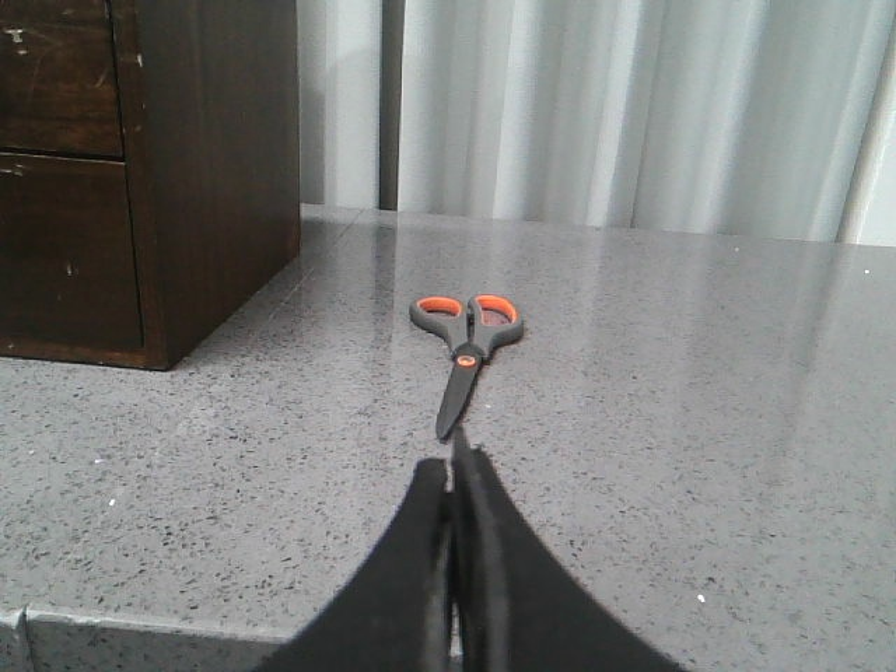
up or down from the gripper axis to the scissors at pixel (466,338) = Down.
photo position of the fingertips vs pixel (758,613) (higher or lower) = Higher.
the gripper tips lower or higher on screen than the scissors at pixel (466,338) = Lower.
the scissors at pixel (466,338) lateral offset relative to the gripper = Right 0.9 cm.
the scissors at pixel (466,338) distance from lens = 43.2 cm.
